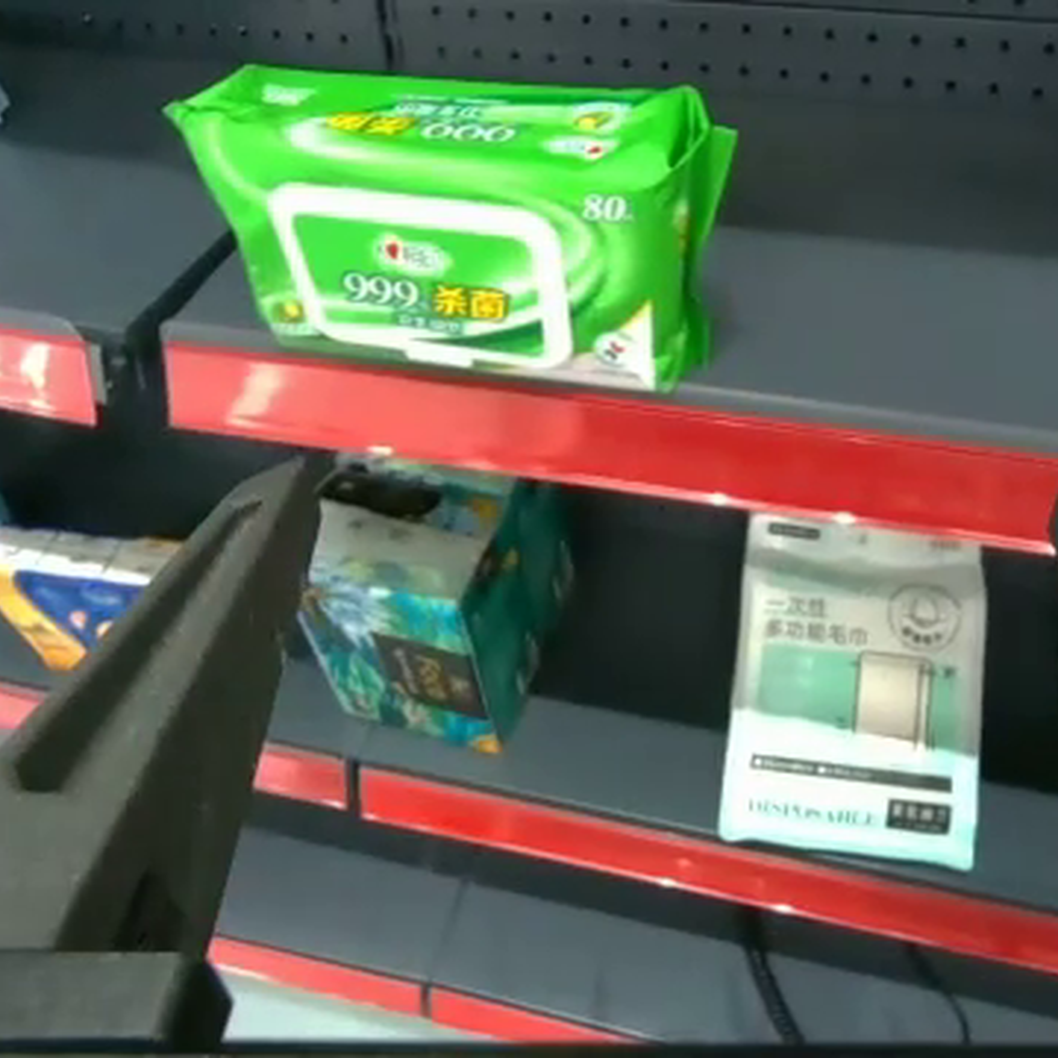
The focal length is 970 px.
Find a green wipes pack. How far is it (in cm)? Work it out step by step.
Location: (474, 218)
Endpoints: (228, 216), (706, 240)
Size in the image = √((706 - 228)² + (240 - 216)²) = 479 px
Physical size ≈ 17.5 cm
Depth = focal length × physical size / size in the image = 970 × 17.5 / 479 = 35.4 cm
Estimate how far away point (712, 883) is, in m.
0.647
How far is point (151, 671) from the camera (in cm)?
9.8
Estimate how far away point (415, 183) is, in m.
0.328
